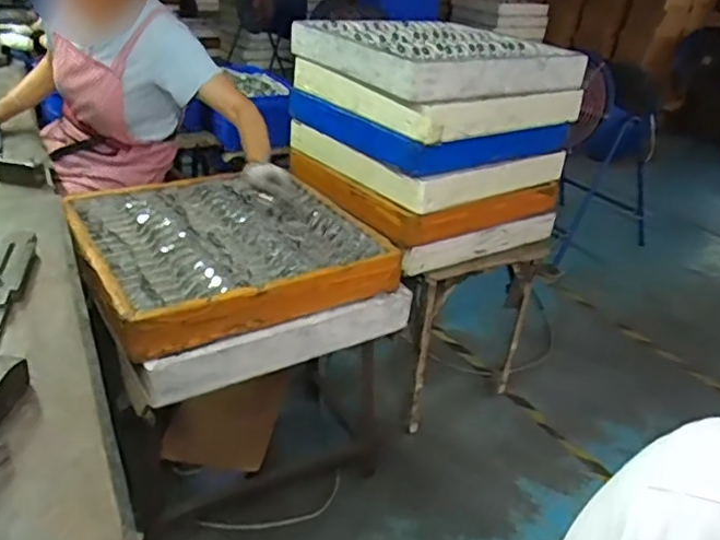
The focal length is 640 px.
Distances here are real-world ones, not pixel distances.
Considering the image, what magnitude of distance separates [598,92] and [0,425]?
2617mm

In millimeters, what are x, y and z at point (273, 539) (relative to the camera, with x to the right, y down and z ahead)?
(-197, 615, 1500)

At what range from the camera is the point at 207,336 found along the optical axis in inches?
43.65

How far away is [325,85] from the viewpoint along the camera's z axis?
1664 millimetres

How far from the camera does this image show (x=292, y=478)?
63.03 inches

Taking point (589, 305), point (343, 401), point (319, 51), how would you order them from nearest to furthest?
point (319, 51), point (343, 401), point (589, 305)

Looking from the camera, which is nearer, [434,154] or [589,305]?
[434,154]

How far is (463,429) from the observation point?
1.890 meters

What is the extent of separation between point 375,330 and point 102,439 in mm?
717

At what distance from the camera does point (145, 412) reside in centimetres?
114.2

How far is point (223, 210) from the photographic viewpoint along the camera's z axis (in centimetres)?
148.9

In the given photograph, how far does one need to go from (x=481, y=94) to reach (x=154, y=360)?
889mm

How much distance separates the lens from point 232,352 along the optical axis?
1146mm

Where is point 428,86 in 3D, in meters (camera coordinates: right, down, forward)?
(0.147, -0.391, 1.337)

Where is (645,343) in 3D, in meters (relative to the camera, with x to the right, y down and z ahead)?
(1.145, 0.294, 2.546)

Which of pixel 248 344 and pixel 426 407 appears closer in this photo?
pixel 248 344

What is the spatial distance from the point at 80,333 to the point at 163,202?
0.669 meters

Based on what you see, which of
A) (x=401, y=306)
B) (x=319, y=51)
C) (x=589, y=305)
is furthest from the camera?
(x=589, y=305)

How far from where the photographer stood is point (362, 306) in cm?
128.9

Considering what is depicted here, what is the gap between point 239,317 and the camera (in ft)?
3.725

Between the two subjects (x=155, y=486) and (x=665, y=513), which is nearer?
(x=665, y=513)

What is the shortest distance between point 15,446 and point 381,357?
140.2 centimetres

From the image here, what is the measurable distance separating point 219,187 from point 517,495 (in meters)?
1.124
